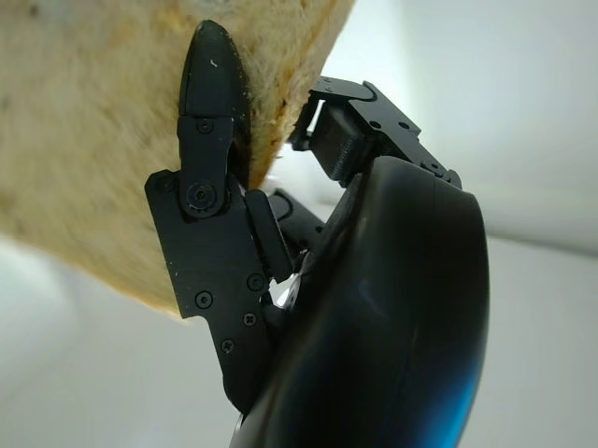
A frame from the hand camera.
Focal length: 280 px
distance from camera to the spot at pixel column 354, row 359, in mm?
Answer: 58 mm.
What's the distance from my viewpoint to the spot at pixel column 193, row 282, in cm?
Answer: Roughly 7.6 cm from the viewpoint.
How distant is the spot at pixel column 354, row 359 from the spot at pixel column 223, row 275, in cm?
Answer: It comes to 3.9 cm.
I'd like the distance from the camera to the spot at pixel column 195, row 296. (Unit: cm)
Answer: Approximately 7.5 cm.
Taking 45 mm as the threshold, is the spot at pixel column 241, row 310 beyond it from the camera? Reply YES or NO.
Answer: YES
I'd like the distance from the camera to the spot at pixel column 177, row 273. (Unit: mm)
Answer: Roughly 76 mm.
